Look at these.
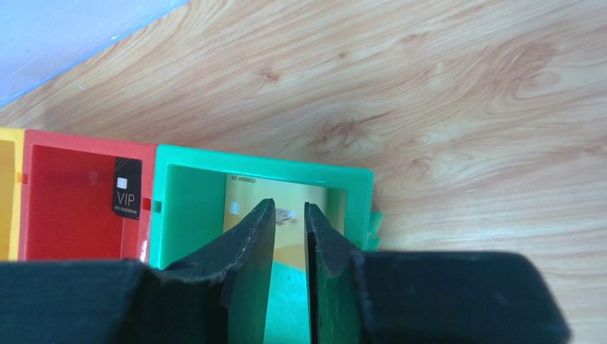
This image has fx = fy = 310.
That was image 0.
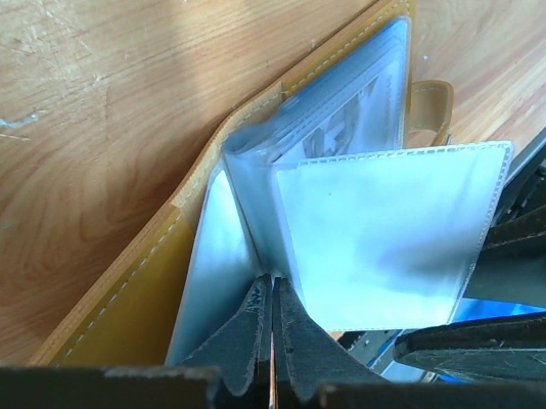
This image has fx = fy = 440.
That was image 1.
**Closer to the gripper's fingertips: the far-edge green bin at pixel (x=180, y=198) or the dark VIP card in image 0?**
the far-edge green bin

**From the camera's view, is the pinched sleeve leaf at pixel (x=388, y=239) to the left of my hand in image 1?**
nope

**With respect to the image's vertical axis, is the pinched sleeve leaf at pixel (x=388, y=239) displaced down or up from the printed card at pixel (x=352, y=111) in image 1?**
down

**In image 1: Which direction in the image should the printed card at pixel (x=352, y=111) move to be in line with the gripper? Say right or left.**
left

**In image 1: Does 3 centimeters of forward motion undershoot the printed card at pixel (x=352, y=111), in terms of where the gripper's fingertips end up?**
nope

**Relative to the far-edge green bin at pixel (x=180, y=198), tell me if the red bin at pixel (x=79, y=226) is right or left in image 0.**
left

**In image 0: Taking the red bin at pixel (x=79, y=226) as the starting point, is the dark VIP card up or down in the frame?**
up

